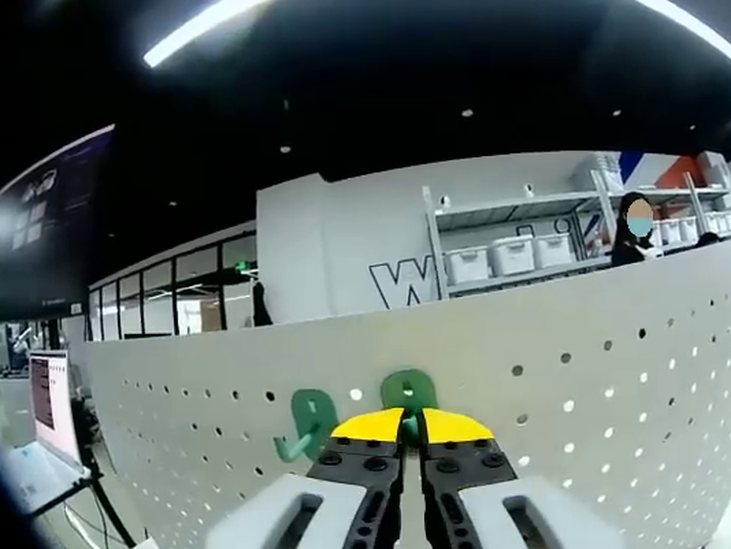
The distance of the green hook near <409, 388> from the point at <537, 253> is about 2.1 m.
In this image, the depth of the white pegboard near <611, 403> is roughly 0.1 m.
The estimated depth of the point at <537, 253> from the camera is 1.8 m.
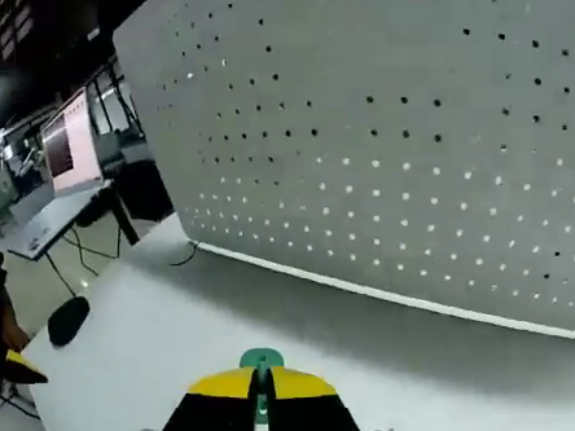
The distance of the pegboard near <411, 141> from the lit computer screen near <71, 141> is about 0.7 m.
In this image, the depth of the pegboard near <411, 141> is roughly 0.2 m.
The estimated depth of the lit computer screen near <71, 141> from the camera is 0.5 m.
